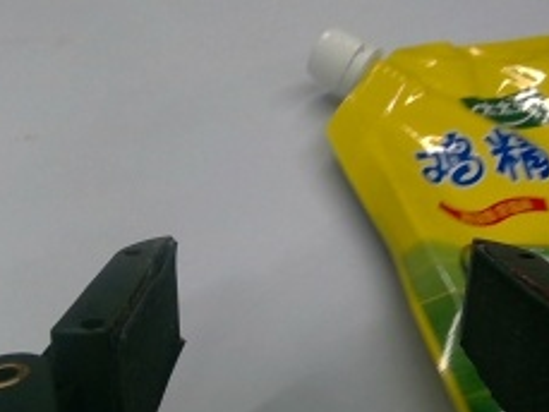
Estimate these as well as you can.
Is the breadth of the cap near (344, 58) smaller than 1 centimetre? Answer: No.
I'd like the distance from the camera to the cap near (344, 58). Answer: That's 18.5 centimetres.
